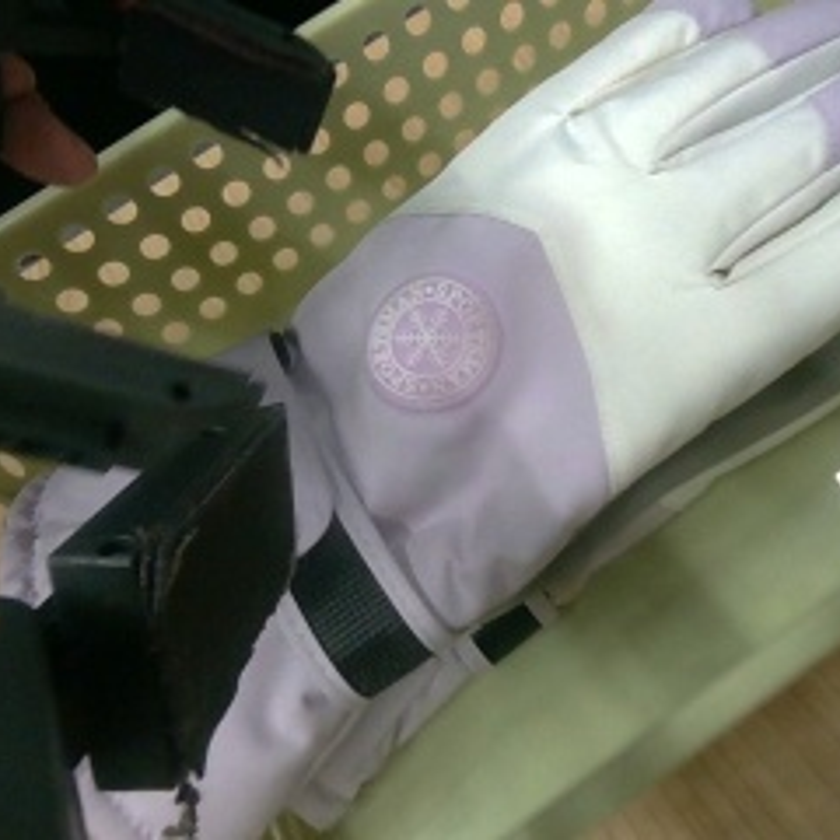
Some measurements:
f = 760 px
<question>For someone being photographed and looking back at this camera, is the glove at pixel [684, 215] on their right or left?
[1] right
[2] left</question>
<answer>[2]</answer>
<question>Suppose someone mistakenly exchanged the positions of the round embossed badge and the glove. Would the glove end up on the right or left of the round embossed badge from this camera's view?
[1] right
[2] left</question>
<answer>[2]</answer>
